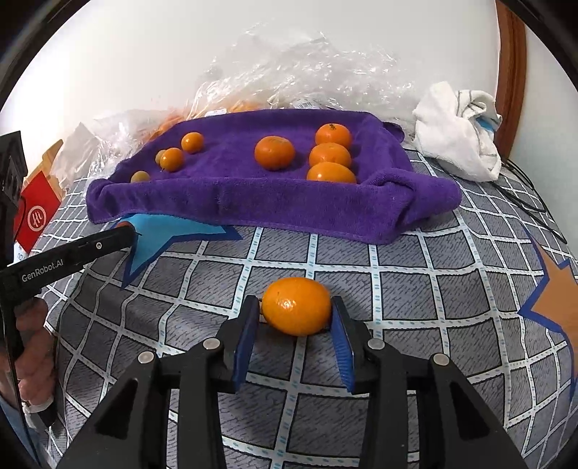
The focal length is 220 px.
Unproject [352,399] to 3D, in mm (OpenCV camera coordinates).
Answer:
(30, 77, 88)

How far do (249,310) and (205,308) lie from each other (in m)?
0.046

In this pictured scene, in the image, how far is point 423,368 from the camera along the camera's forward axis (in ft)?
0.208

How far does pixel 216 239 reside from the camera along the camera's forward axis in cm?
17.1

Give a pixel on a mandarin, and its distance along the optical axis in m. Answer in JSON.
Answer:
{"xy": [296, 306], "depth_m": 0.102}

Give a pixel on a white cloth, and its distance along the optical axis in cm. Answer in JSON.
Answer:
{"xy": [459, 133], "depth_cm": 17.7}

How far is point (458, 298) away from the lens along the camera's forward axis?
11.4 cm

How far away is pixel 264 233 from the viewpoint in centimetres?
16.9

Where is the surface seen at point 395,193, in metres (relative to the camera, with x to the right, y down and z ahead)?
(0.069, -0.035, 0.136)

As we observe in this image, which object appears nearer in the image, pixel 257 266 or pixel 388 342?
pixel 388 342

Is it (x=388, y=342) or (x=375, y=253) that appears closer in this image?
(x=388, y=342)

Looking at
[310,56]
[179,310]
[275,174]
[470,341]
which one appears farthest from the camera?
[310,56]

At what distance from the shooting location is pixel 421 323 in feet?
0.361

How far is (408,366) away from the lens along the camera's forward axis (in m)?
0.066

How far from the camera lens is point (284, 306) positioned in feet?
0.337

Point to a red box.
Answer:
(36,216)

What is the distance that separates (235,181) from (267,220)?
0.039 meters

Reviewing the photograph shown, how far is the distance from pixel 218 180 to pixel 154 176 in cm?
16.4

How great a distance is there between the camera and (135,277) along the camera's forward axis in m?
0.149

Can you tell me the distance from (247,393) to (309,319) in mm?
52
